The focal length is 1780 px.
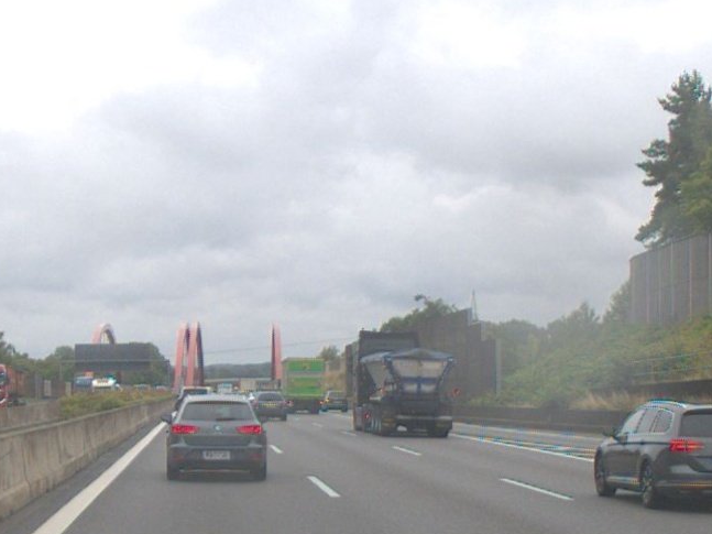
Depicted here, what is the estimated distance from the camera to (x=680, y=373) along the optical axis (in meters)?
74.3

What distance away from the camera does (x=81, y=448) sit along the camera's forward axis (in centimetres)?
3345

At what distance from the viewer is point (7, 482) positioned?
20862 mm

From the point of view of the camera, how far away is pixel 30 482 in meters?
23.1

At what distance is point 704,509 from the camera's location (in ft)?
80.3

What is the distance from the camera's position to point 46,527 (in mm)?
19030

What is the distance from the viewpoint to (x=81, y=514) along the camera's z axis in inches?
829

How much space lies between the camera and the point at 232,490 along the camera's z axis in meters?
26.6

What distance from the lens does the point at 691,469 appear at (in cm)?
2310
